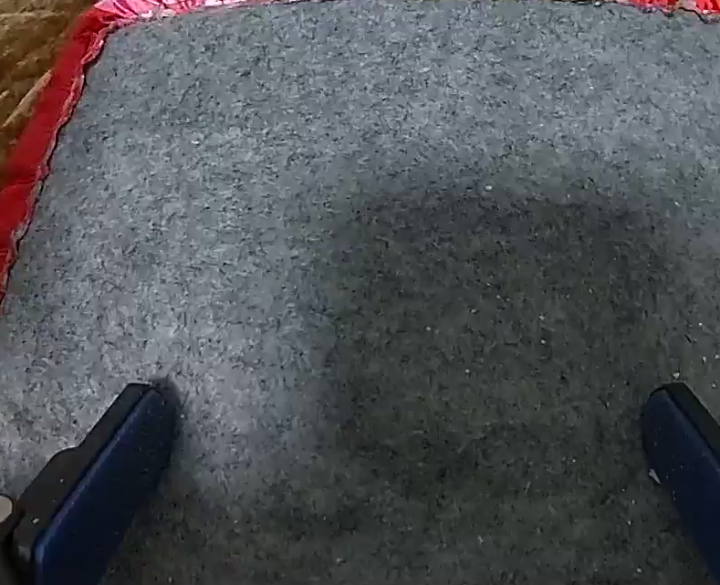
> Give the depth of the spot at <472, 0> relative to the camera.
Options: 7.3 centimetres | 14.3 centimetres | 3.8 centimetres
14.3 centimetres
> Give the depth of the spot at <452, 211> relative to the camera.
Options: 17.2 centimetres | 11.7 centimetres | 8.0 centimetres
11.7 centimetres
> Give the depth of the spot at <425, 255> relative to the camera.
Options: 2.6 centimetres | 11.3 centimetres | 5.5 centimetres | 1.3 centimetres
11.3 centimetres
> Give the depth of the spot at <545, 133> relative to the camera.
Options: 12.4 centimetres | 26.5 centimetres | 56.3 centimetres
12.4 centimetres
